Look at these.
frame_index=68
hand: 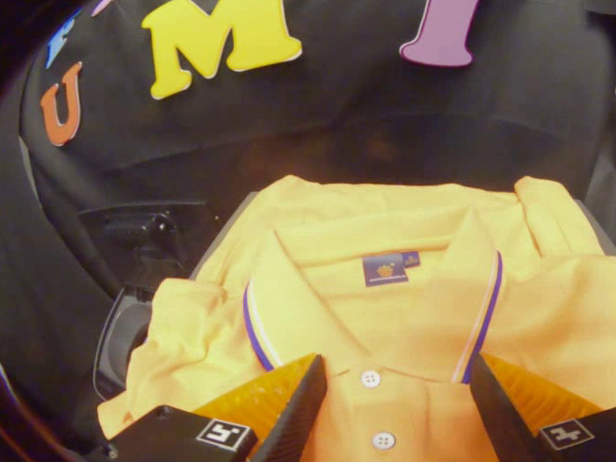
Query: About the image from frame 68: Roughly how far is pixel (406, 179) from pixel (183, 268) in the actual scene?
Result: 490 millimetres
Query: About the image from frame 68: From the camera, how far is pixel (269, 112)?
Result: 551 millimetres
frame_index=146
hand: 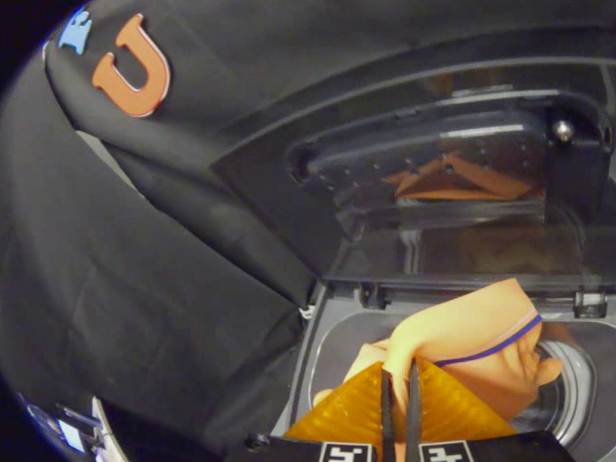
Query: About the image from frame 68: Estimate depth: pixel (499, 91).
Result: 404 millimetres
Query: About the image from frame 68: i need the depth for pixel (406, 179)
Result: 610 millimetres
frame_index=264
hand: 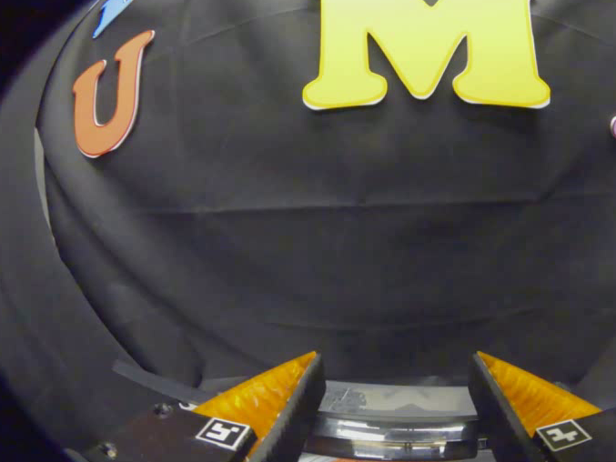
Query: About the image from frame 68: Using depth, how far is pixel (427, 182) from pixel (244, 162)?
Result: 417 millimetres
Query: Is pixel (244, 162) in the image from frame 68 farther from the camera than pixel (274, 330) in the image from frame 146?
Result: nope
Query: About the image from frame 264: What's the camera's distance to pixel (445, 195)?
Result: 404 millimetres
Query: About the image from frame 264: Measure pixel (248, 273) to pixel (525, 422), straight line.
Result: 541 millimetres
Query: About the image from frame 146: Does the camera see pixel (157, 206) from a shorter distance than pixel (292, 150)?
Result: nope
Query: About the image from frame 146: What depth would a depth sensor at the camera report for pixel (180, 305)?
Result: 920 millimetres
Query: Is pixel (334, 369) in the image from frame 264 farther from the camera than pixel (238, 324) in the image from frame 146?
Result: nope
